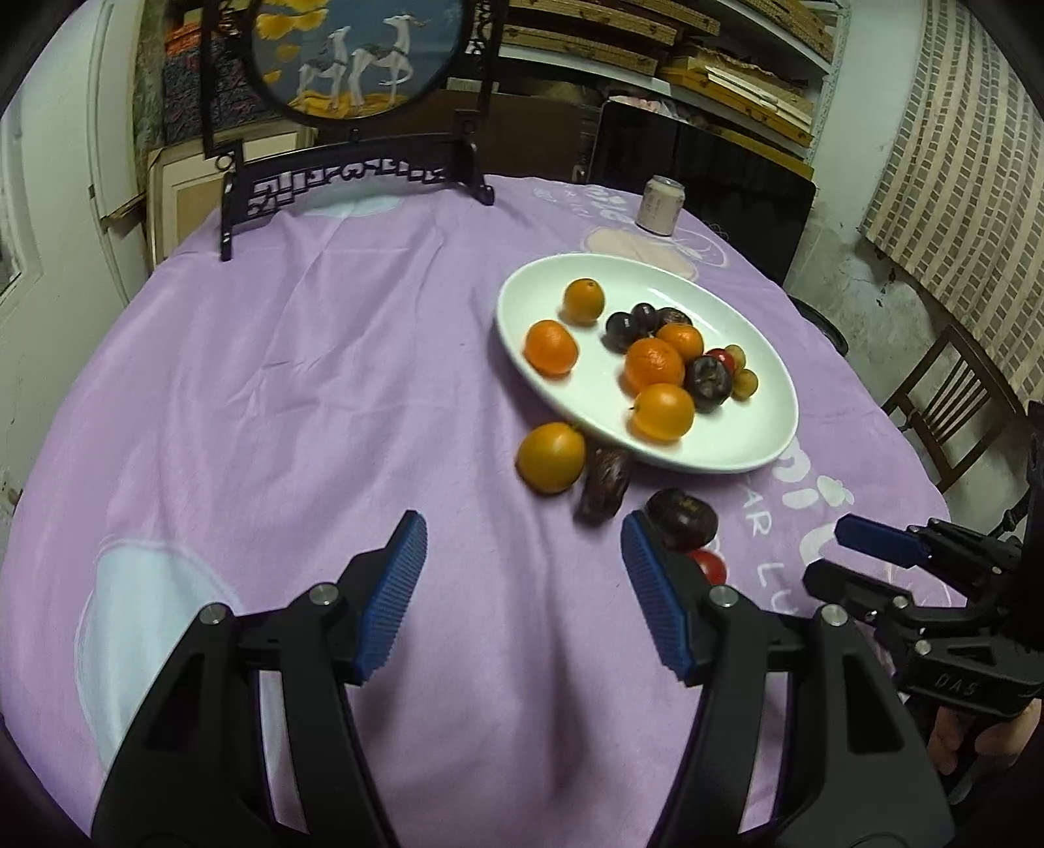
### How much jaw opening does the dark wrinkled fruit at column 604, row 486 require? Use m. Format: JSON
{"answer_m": 0.021}

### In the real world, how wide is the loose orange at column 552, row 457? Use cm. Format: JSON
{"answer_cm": 3.6}

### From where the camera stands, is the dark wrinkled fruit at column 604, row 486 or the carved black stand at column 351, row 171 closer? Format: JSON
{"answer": "dark wrinkled fruit"}

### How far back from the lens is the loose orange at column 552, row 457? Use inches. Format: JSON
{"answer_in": 8.1}

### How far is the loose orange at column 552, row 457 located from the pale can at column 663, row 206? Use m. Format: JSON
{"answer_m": 0.520}

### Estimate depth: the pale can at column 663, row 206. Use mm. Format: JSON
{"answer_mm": 537}

